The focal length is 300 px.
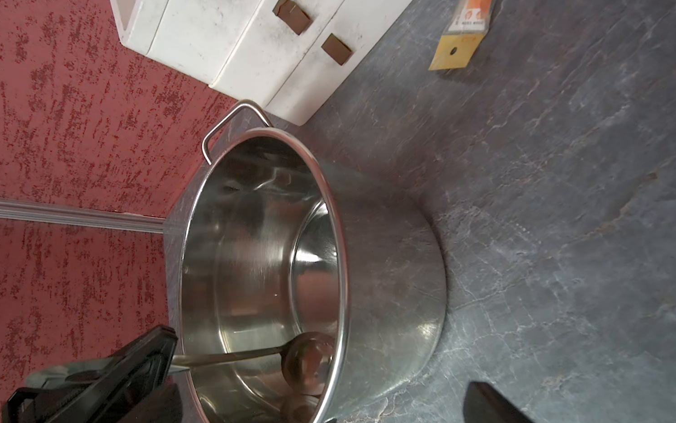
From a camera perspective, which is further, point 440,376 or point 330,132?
point 330,132

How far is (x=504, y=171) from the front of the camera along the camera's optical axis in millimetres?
293

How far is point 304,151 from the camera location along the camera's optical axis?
0.721ft

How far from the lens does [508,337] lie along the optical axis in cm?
26.9

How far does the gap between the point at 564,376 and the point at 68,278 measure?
97.1 cm

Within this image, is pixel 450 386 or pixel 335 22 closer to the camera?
pixel 450 386

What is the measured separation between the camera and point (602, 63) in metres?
0.258

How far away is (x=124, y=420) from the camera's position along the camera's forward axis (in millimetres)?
69

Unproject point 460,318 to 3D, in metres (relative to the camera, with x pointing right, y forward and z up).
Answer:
(0.117, 0.297, -0.097)

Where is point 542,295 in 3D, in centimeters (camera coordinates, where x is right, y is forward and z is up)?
(16.7, 25.9, -6.5)

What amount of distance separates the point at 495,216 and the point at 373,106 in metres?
0.201

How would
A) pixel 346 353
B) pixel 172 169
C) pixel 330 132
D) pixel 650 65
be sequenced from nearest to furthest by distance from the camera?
pixel 346 353 < pixel 650 65 < pixel 330 132 < pixel 172 169

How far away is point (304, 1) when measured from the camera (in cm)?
34.1

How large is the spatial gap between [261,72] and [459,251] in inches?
12.13

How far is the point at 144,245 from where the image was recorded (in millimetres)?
882

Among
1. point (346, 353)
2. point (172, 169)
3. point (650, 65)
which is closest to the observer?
point (346, 353)

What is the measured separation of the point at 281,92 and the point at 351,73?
0.102m

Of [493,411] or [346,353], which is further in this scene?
[346,353]

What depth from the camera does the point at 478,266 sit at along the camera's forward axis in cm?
29.4

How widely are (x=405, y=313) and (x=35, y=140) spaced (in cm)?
79.2

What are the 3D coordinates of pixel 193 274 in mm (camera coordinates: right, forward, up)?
(-175, 353, -71)

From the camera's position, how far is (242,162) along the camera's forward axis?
12.66 inches

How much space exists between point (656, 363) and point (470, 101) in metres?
0.241
